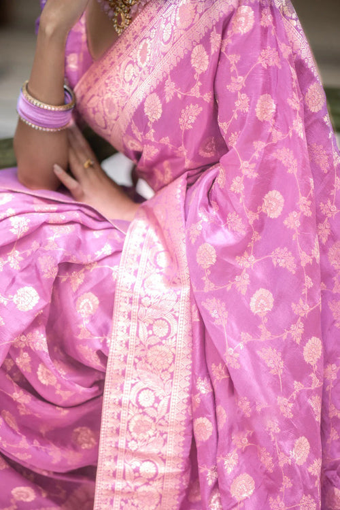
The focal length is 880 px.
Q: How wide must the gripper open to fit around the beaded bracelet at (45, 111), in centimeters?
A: 7.0
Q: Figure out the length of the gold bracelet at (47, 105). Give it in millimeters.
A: 64
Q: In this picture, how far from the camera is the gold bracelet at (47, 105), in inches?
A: 43.1
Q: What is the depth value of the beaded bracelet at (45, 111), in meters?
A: 1.100
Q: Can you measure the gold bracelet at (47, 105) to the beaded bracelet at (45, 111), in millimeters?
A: 8
